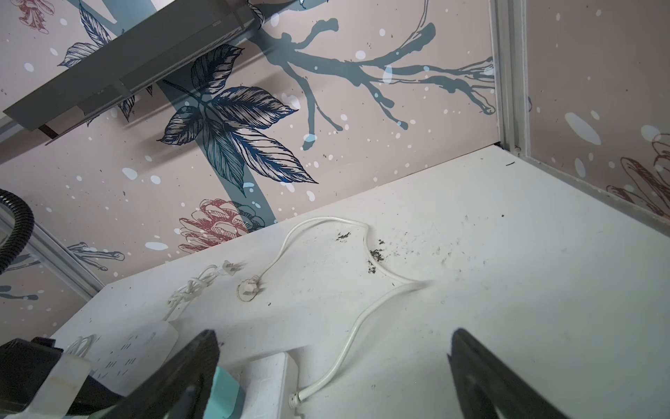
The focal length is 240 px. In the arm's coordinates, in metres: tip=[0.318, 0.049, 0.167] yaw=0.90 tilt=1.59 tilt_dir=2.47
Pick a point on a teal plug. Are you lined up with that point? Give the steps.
Teal plug: at (226, 396)
Spot straight below the gripper: below the image
Error right in the image ≈ -0.138 m
Error up in the image ≈ 0.054 m
Image right, in the arm's axes = (cos(yaw), sin(yaw)) = (cos(0.90), sin(0.90)) = (0.622, 0.783)
Image up, in the arm's axes = (-sin(yaw), cos(yaw)) = (-0.783, 0.622)
Move = error right × image right + error up × image up = -0.138 × (0.622, 0.783) + 0.054 × (-0.783, 0.622) = (-0.128, -0.074) m
New position = tip + move = (0.318, 0.049) + (-0.128, -0.074) = (0.190, -0.025) m
Length of the move = √((-0.128)² + (-0.074)²) = 0.148 m
Lined up (within 0.02 m)? 0.148 ≥ 0.02, so no
